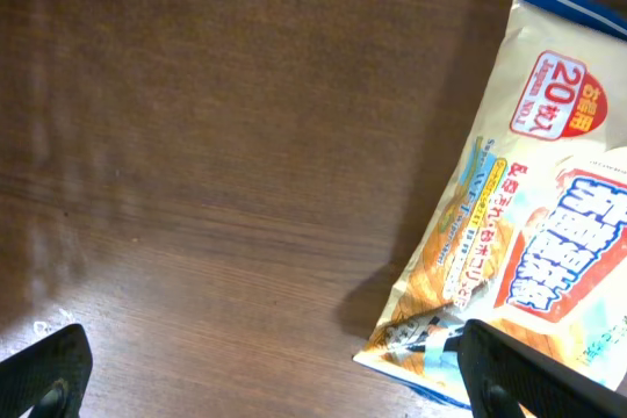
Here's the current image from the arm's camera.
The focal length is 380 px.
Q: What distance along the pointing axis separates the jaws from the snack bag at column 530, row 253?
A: 9.2 centimeters
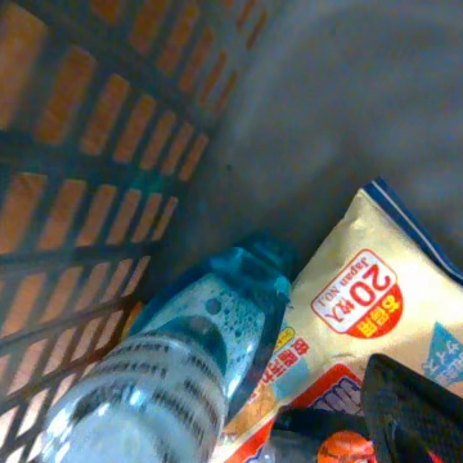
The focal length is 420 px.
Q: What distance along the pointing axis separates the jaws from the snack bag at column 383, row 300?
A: 8.4 centimeters
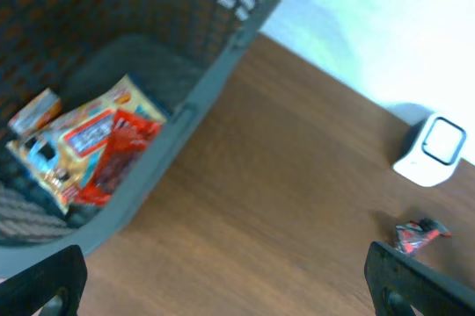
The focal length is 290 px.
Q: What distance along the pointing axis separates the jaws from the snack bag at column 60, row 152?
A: 29.9 centimeters
